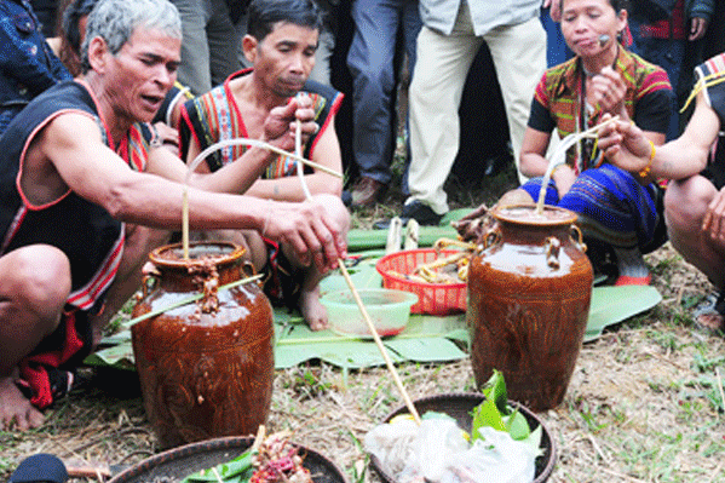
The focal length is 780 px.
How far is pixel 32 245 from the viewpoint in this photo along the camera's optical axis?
2.70 m

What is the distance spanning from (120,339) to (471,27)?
307cm

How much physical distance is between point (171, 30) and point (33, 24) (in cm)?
194

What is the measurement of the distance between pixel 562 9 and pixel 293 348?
7.36 ft

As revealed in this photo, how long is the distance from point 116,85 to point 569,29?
88.5 inches

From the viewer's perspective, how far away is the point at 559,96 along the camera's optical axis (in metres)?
4.08

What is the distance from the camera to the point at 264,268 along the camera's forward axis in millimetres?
3572

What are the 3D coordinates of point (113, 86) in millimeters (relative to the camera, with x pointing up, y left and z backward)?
(530, 851, -2744)

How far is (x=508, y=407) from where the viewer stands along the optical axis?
2322 mm

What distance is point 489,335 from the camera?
104 inches

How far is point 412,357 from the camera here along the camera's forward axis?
313 cm

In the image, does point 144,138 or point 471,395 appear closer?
point 471,395

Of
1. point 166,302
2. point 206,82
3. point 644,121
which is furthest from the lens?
point 206,82

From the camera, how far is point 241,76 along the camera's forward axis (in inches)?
147

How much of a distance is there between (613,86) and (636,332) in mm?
1089

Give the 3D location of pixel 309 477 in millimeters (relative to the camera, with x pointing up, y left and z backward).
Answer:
(-611, 137, -2004)

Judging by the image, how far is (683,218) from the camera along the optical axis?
3283mm

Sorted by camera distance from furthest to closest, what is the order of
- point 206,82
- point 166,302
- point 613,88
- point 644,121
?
1. point 206,82
2. point 644,121
3. point 613,88
4. point 166,302

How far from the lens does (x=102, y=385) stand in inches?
117

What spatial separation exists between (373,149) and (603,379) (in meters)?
2.90

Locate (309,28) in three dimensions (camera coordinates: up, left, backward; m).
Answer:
(0.95, 0.24, -3.54)

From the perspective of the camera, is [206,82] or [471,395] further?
[206,82]
